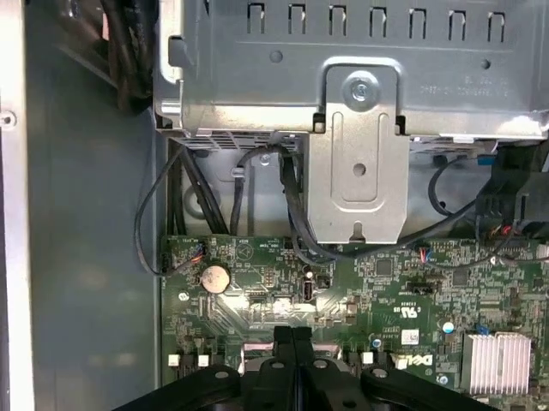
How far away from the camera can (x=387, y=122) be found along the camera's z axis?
16.1 centimetres

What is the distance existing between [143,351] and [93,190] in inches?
4.82

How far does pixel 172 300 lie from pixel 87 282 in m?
0.11

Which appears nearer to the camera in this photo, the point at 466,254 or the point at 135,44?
the point at 135,44

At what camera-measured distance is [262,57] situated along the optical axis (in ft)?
0.52

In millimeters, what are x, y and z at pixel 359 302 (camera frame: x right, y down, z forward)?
(64, 69, 251)

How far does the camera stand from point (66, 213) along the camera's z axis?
0.13 m

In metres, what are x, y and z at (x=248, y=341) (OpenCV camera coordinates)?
(-0.018, 0.097, 0.250)

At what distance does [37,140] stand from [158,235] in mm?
137

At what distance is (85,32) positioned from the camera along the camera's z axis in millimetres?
139

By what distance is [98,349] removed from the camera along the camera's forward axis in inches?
6.13

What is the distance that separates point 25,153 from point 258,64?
10.3 cm

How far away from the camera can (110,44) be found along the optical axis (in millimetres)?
139

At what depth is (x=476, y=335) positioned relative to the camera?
0.25 metres

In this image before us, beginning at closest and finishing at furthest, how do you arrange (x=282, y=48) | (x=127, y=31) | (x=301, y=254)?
(x=127, y=31) → (x=282, y=48) → (x=301, y=254)

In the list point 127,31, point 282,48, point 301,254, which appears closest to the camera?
point 127,31

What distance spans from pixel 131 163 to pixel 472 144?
196mm

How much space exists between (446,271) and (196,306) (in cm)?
18.6

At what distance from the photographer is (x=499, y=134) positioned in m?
0.17

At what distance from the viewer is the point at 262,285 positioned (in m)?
0.25

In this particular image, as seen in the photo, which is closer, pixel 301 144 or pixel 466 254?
pixel 301 144

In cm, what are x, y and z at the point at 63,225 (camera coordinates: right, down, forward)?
(-7.8, 0.6, 12.7)

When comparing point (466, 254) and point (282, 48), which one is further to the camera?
point (466, 254)
